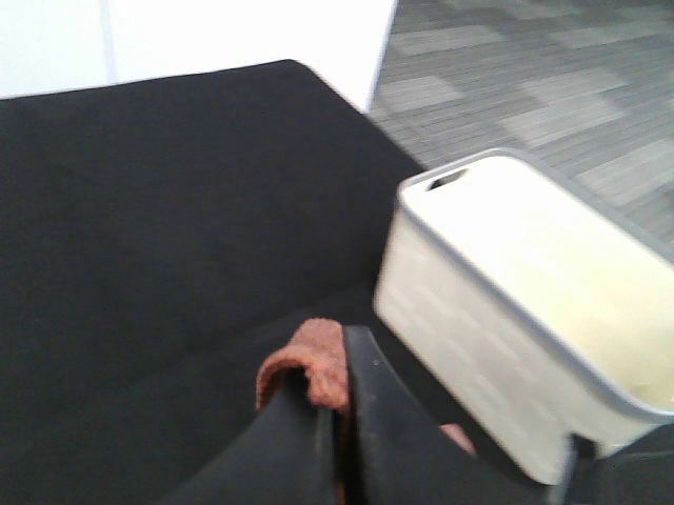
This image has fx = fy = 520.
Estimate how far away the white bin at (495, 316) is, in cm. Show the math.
Actual size ≈ 36.2 cm
Edges: (424, 174), (658, 426)
Size in pixels = √((658 - 424)² + (426 - 174)²) = 344 px
Depth = focal length · actual size / size in pixels = 520 · 36.2 / 344 = 54.7 cm
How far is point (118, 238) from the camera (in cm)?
74.5
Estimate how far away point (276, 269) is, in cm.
76.0
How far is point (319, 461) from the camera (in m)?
0.070
